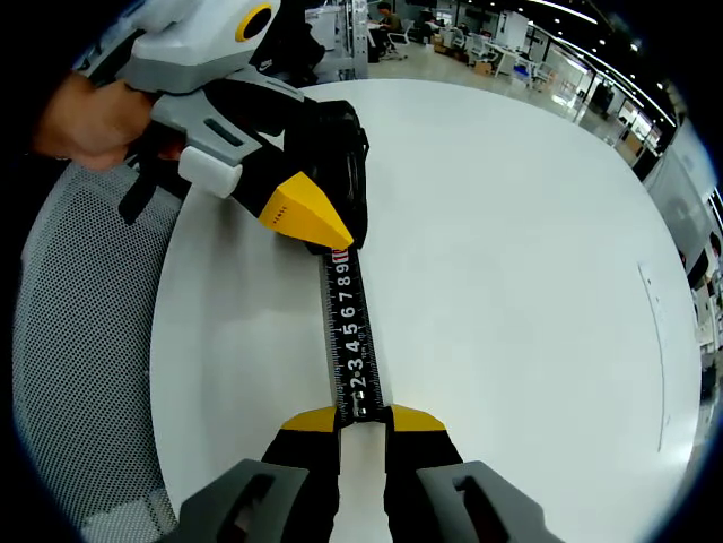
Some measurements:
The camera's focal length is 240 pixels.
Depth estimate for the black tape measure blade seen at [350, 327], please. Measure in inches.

about 4.8 in

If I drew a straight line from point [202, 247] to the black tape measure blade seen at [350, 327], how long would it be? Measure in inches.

about 5.9 in

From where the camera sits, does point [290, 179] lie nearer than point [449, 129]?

yes

